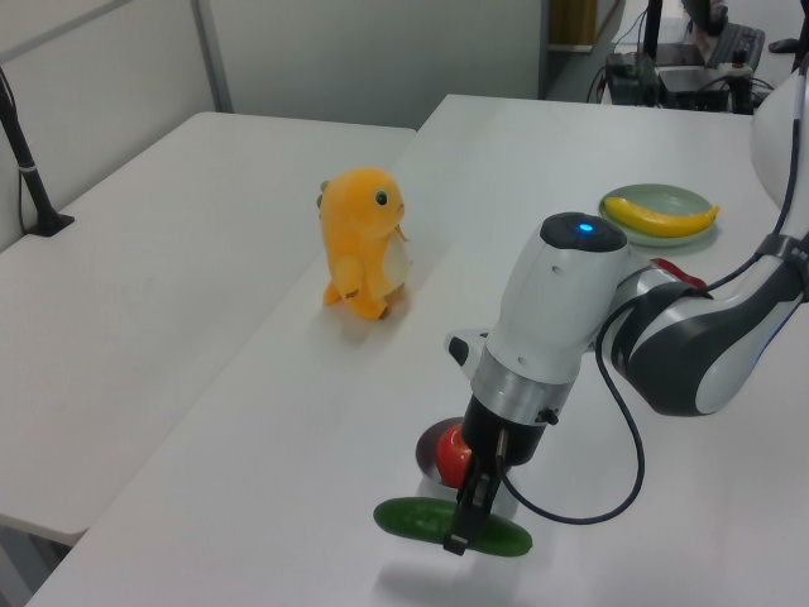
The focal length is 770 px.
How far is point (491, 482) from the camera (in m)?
0.709
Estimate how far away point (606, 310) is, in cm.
63.9
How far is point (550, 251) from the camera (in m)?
0.616
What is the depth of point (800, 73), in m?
0.687
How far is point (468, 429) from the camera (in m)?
0.712
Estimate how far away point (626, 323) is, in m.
0.652
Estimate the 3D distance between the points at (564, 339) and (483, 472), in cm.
15.8
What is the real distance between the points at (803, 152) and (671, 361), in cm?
21.9
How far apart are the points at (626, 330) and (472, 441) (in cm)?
17.3
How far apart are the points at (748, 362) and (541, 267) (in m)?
0.184
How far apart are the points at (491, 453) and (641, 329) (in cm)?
17.5
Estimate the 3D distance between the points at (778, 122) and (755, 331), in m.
0.196
